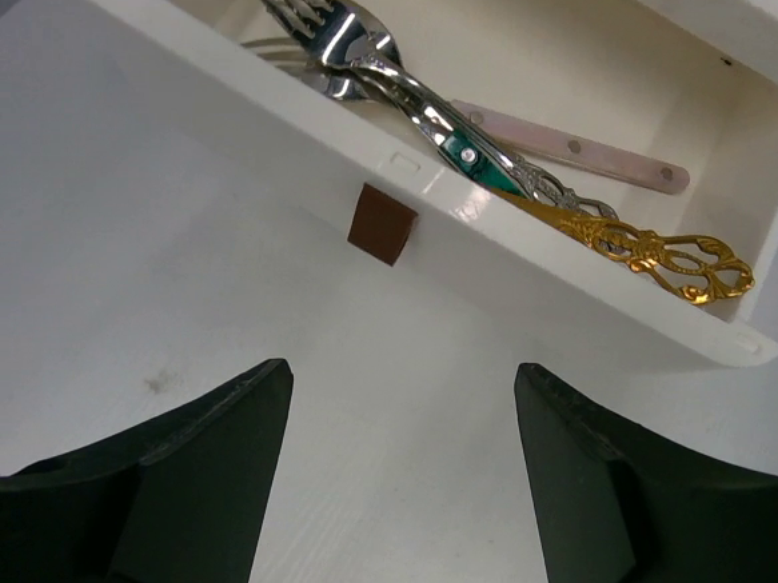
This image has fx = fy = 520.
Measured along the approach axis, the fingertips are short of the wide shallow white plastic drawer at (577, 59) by 16.5 centimeters.
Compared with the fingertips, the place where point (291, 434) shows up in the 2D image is lower.
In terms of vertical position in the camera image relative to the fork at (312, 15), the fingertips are further down.
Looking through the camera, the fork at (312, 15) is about 21.0 centimeters away.
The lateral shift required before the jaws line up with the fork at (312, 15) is 4.0 centimeters left.
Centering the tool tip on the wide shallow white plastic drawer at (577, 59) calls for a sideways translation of 7.7 centimeters right.
